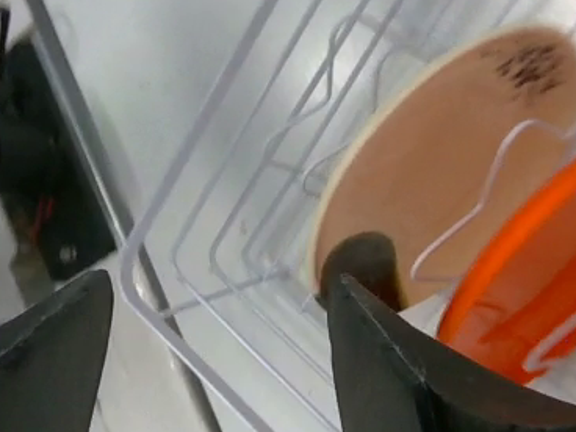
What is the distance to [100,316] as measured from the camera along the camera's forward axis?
5.39 inches

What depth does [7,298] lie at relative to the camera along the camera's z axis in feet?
1.724

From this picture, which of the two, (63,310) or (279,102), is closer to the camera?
(63,310)

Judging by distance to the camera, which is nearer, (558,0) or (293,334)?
(558,0)

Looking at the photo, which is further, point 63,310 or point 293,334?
point 293,334

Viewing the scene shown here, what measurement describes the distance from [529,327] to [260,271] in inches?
6.67

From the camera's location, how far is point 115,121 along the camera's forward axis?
45.5cm

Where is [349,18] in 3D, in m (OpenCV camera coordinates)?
(0.036, -0.115, 0.361)

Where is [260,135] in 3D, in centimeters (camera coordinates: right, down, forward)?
(-1.8, -5.2, 39.6)

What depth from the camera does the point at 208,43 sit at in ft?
1.353

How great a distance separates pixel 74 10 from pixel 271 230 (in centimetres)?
24.4

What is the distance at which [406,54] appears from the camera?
0.350 m

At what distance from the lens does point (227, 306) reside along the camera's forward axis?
1.364ft

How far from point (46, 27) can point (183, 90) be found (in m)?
0.151

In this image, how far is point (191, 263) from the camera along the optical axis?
0.427 meters

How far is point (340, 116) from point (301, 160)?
3.5 centimetres

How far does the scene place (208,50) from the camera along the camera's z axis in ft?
1.354
